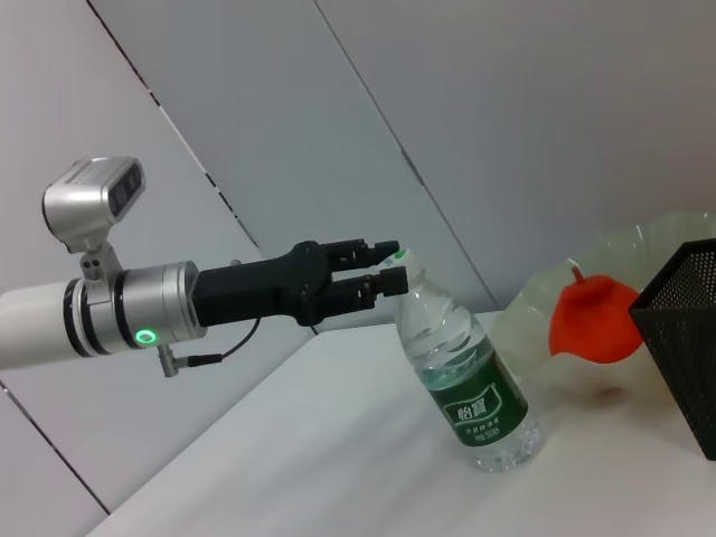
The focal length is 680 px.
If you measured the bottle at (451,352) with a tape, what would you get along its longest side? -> about 183 mm
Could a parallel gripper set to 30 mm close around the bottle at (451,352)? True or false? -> false
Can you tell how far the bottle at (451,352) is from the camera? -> about 476 mm
